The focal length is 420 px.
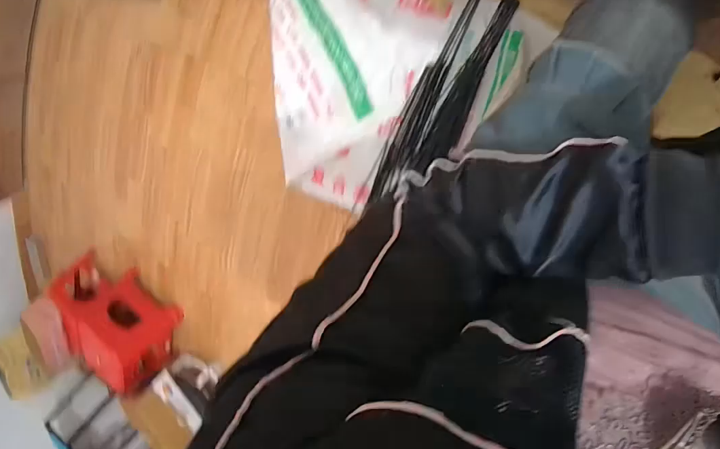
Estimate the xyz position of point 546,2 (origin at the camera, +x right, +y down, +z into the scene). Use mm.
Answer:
(403, -514, 788)

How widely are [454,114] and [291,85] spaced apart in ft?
1.485

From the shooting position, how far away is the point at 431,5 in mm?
892

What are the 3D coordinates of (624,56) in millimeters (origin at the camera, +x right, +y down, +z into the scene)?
(238, -158, 307)

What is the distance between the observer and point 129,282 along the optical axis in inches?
68.68

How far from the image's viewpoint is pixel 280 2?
3.359 ft

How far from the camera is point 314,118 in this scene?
3.606ft

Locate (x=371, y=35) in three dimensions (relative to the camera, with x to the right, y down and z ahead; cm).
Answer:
(1.2, -46.7, 96.8)

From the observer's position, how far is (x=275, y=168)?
1.242 metres

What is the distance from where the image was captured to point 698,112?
2.408ft

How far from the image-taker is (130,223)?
1663mm

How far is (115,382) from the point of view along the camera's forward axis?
4.863 feet

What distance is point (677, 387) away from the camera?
0.158 m
